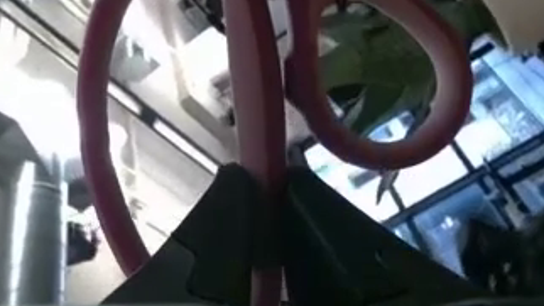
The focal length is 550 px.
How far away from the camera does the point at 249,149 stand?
4.07 inches

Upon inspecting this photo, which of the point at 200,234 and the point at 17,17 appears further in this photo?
the point at 17,17

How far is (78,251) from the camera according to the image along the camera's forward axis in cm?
294.0

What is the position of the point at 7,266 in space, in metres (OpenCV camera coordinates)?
(-1.165, 0.499, 2.371)

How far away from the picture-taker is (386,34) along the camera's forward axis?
0.42 m

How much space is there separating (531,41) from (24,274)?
238.2 cm

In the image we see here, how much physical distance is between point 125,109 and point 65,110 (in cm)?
59.5

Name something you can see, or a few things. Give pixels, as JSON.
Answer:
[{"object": "scissors", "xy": [261, 39]}]

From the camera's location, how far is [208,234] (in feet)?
0.25

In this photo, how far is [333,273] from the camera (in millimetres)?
75

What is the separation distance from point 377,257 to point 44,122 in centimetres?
296.5

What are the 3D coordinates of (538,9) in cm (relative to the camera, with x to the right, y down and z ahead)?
(18.2, -9.9, 38.8)

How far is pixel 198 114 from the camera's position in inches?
182.05

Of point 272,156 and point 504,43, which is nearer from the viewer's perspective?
point 272,156

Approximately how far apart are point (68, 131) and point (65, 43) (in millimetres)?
482

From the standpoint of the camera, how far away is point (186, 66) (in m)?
4.71

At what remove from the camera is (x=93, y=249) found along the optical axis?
304.2 cm
